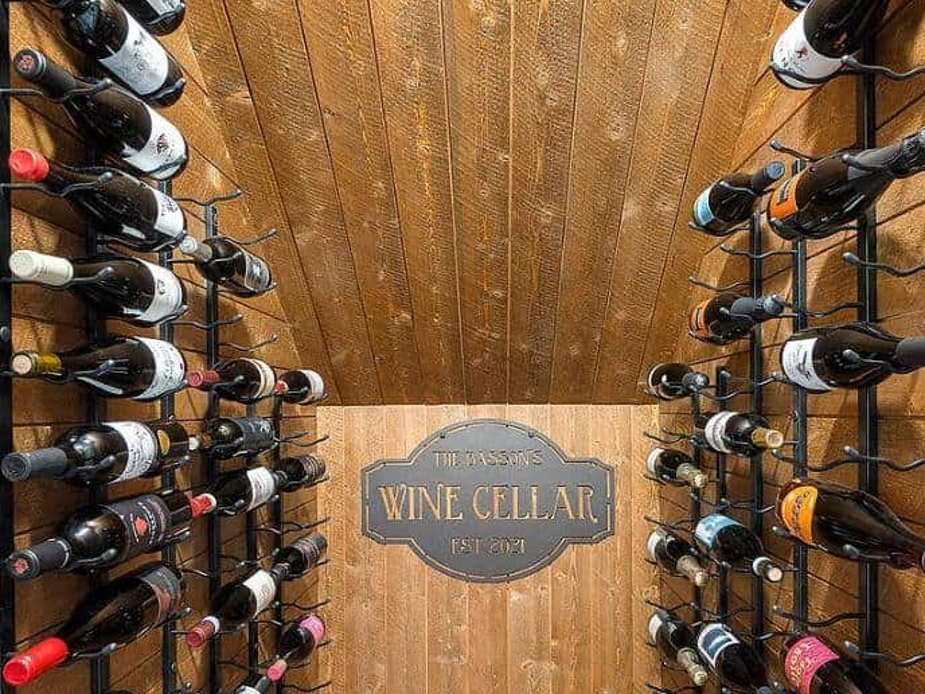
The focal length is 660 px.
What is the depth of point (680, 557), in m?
1.811
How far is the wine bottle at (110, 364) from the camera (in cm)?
100.3
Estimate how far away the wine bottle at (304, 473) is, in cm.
187.8
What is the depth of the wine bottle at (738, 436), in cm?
138.1
